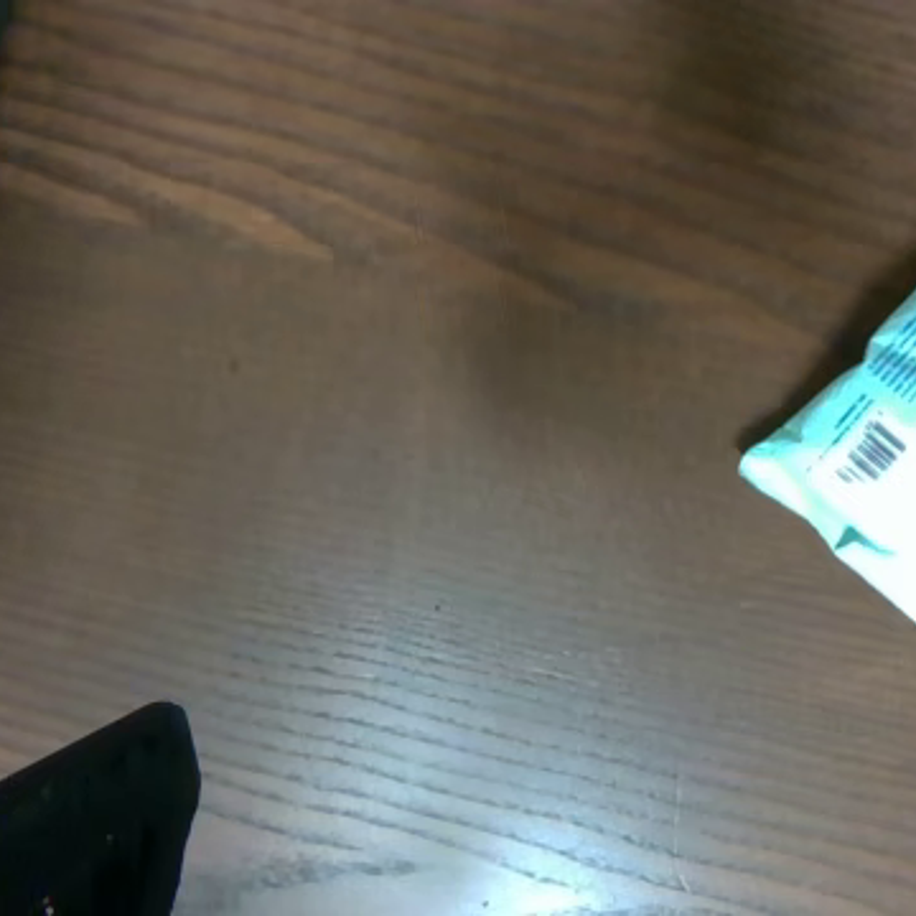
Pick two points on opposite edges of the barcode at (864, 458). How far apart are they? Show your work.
Real span ~ 1.9 cm
Edge pixels: (844, 479), (891, 432)
Span in the image = sqrt((891 - 844)**2 + (479 - 432)**2) = 66 px
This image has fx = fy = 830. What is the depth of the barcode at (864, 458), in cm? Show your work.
Distance from the camera = focal length * real span / span in the image = 830 * 1.9 / 66 = 23.9 cm
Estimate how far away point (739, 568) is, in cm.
26.5
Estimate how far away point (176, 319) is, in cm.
25.7
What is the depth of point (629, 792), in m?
0.26
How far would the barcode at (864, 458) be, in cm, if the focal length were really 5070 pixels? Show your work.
Distance from the camera = focal length * real span / span in the image = 5070 * 1.9 / 66 = 146.0 cm
